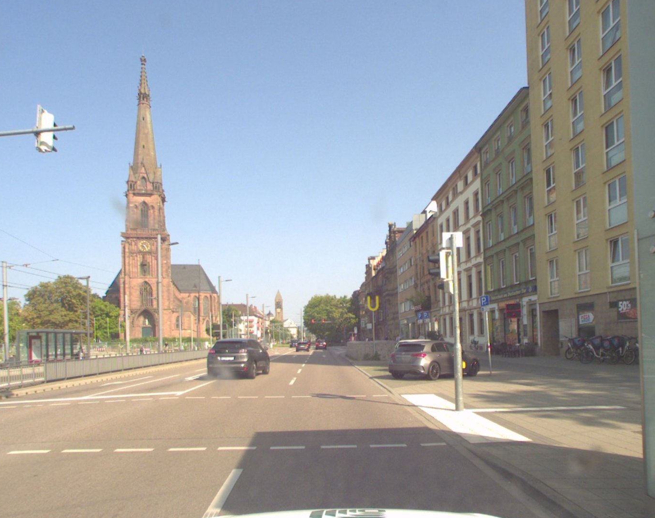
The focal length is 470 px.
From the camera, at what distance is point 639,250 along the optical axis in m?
3.43

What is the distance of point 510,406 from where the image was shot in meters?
9.48

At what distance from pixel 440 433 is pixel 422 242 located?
56.2 m

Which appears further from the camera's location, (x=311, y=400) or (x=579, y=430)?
(x=311, y=400)

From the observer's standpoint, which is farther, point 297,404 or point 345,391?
point 345,391

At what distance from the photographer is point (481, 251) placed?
39244 mm

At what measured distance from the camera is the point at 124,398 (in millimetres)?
12609

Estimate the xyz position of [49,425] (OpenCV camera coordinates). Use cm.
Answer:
(-510, 304, 835)

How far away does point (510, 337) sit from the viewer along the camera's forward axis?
111 ft

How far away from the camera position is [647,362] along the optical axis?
3.27m

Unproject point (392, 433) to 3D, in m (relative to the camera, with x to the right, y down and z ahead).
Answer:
(1.02, 2.72, 6.98)

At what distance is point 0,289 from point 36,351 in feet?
17.6

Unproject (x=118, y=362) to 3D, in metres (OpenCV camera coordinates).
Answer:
(-11.06, 5.50, 24.58)

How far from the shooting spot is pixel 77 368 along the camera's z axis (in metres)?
20.3

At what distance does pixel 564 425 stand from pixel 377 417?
10.5 feet

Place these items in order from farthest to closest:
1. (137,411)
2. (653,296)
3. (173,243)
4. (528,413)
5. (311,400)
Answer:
(173,243), (311,400), (137,411), (528,413), (653,296)

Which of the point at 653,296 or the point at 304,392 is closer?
the point at 653,296

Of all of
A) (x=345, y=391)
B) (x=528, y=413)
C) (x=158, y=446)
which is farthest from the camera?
(x=345, y=391)

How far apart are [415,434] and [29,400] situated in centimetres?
1238

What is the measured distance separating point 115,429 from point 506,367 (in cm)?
1863

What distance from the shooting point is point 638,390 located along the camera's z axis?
129 inches

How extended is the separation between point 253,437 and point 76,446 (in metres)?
2.44

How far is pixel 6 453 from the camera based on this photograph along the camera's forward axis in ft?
20.1
